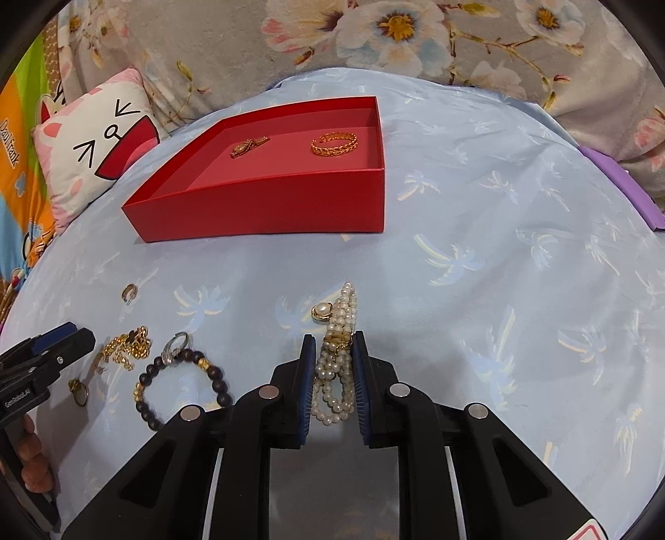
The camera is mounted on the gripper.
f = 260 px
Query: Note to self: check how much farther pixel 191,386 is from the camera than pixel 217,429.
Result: The depth of pixel 191,386 minus the depth of pixel 217,429 comes out to 5.8 cm.
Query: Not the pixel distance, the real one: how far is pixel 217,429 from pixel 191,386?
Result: The real-world distance between pixel 217,429 and pixel 191,386 is approximately 7.5 cm.
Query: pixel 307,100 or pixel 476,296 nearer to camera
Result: Of pixel 307,100 and pixel 476,296, the lower depth value goes to pixel 476,296.
